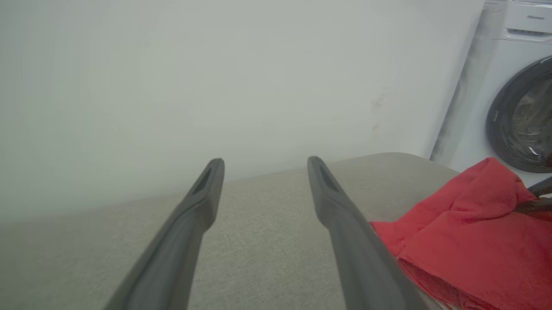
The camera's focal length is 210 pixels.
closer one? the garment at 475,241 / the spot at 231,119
the garment at 475,241
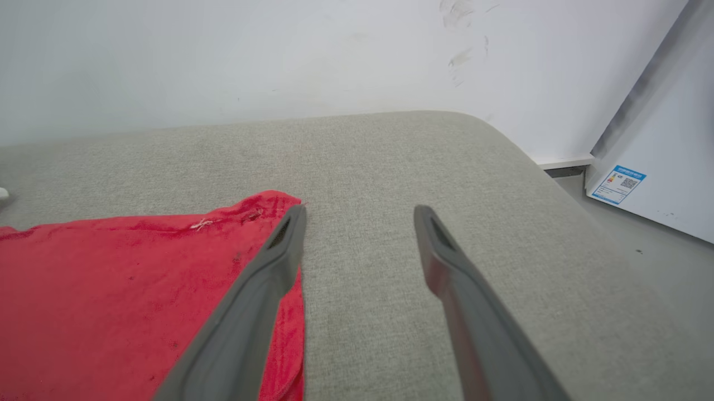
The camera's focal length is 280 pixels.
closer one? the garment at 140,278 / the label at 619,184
the garment
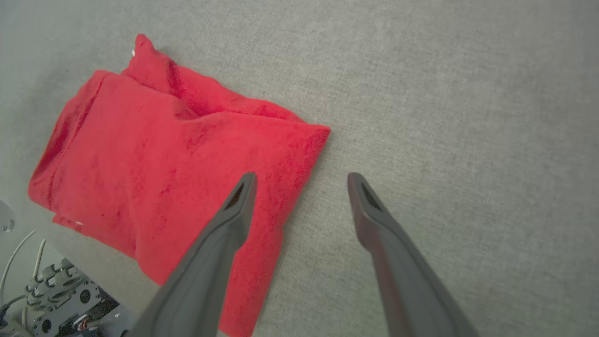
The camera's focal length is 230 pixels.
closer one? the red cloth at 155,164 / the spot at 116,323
the red cloth at 155,164
